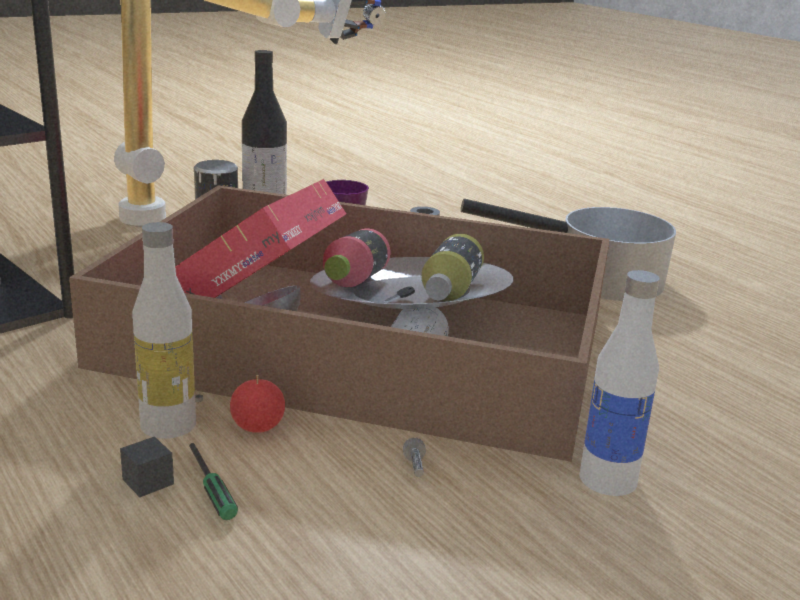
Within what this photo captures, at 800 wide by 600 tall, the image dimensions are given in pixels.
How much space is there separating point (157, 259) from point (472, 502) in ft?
1.309

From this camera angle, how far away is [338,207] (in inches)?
48.80

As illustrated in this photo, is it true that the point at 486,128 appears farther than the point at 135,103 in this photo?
Yes

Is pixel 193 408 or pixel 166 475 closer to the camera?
pixel 166 475

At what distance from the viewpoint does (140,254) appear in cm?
121.6

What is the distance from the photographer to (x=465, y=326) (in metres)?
1.291

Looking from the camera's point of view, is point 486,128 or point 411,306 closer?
point 411,306

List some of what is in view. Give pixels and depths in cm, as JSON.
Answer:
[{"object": "gear", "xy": [374, 13], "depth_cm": 182.3}, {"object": "bottle", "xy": [163, 341], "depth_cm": 95.2}]

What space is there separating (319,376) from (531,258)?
0.433 m

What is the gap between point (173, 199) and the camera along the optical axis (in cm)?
173.9

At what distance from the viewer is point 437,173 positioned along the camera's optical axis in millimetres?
1994

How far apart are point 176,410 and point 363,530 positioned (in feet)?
0.837

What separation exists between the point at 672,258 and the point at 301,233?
2.511 feet

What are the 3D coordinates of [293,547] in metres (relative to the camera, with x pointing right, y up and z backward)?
(-0.097, -0.226, -0.847)

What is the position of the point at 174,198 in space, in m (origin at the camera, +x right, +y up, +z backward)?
(-0.425, 0.191, -1.745)

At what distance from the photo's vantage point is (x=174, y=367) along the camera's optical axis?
38.15 inches

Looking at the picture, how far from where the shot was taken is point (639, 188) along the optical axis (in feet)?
6.466

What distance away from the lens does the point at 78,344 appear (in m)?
1.116
